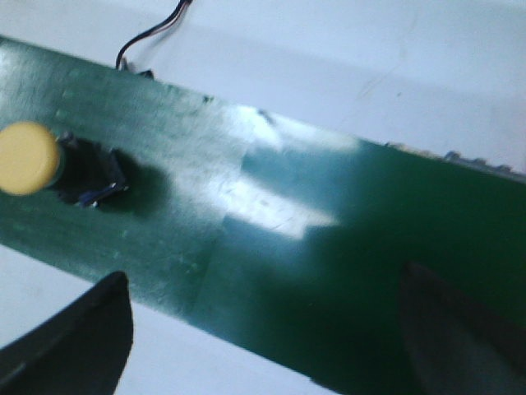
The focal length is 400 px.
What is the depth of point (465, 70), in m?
0.30
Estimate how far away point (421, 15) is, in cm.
31.3
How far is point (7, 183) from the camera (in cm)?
19.4
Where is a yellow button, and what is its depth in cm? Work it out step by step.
Location: (29, 152)
Edge pixels: (29, 122), (29, 193)
Apparent size = 193 - 122 = 71 px
Real size ~ 3.5 cm
Depth = focal length * real size / apparent size = 400 * 3.5 / 71 = 19.7 cm
